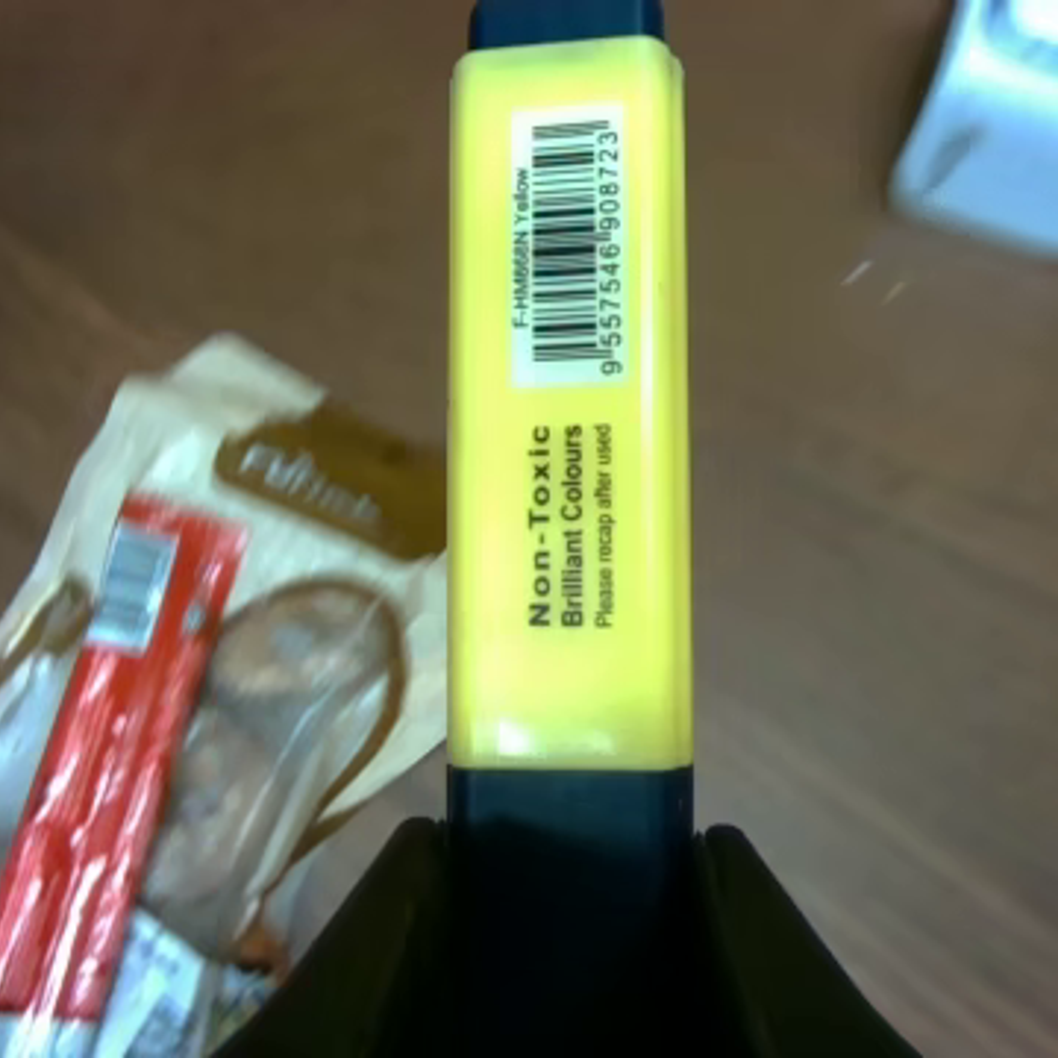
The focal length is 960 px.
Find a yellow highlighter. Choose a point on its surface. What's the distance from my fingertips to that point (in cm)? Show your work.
Where the fingertips would meet: pixel (583, 875), depth ≈ 9.5 cm
Yellow highlighter: pixel (571, 451), depth ≈ 8.8 cm
Forward = object depth - fingertip depth = 8.8 - 9.5 = -0.7 cm
Right of the fingertips ≈ -0.1 cm
Down from the fingertips ≈ -4.2 cm
Total distance = √(forward² + right² + down²) = √((-0.7)² + (-0.1)² + (-4.2)²) = 4.3 cm
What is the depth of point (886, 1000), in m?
0.260
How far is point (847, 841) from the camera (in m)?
0.277
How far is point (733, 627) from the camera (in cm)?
30.1
